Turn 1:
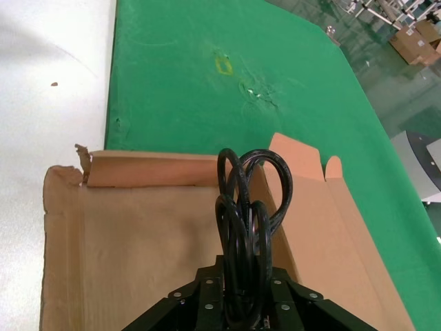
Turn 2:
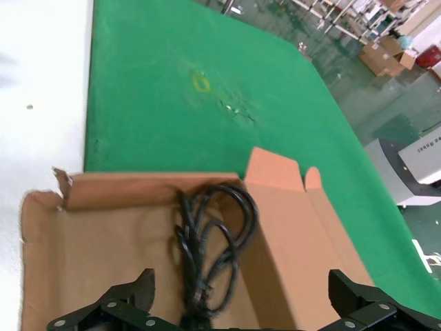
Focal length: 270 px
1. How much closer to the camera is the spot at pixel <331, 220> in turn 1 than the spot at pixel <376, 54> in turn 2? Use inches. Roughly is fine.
150 inches
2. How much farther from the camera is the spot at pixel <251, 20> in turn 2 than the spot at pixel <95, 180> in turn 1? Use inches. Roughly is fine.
114 inches
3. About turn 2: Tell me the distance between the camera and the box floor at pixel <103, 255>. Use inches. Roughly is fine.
10 inches
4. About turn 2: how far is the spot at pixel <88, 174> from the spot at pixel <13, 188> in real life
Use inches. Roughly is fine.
3 inches
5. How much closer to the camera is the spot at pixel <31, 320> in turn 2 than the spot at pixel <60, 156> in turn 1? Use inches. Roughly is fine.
4 inches
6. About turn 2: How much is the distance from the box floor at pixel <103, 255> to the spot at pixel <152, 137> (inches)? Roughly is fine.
6 inches
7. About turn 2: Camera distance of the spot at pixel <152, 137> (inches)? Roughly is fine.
14 inches
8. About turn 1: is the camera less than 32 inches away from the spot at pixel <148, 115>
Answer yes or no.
Yes
